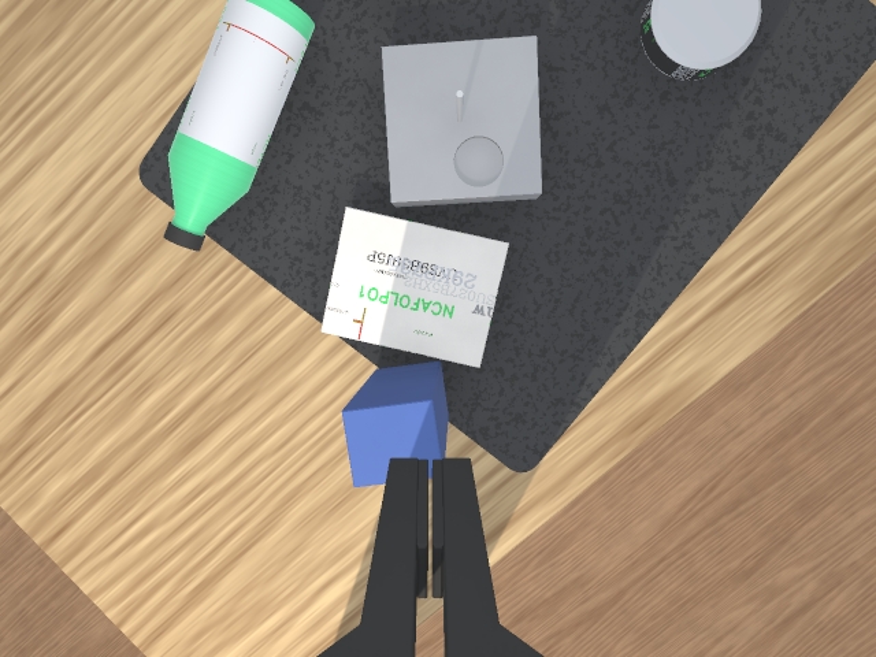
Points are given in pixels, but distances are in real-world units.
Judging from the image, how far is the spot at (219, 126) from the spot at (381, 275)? 16.9cm.
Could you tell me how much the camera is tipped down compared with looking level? 83 deg.
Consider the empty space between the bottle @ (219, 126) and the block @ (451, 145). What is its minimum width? 5.9cm.
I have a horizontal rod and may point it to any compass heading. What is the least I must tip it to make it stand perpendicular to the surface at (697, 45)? 90 deg.
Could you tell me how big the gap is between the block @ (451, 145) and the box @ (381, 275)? 1.0cm.
